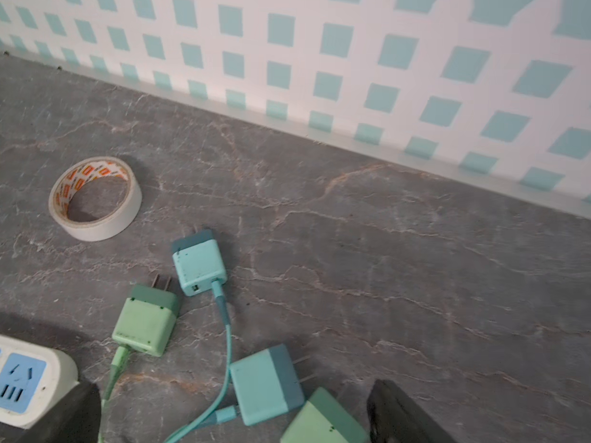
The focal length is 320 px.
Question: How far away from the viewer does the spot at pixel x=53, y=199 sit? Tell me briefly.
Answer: That's 295mm.

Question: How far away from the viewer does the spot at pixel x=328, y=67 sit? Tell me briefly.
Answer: That's 379mm.

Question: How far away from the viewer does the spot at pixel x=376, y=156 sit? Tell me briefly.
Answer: That's 398mm.

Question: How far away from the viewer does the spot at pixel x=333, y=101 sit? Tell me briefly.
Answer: That's 408mm.

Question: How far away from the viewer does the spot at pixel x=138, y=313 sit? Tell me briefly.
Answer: That's 245mm.

